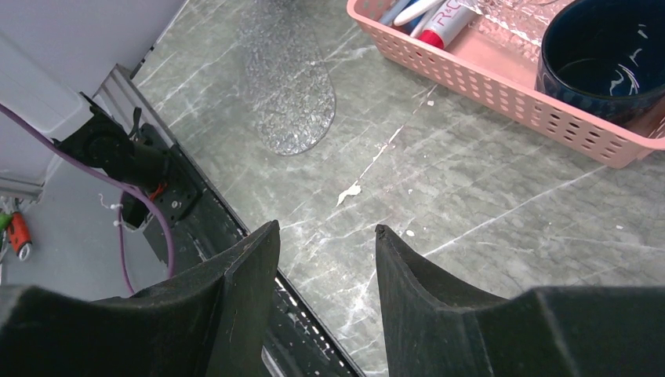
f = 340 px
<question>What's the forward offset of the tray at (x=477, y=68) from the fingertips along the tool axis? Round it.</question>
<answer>Approximately 17 cm.</answer>
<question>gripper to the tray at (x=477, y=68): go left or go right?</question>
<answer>The tray at (x=477, y=68)? right.</answer>
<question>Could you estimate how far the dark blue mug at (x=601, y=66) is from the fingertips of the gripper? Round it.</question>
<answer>Approximately 30 cm.</answer>
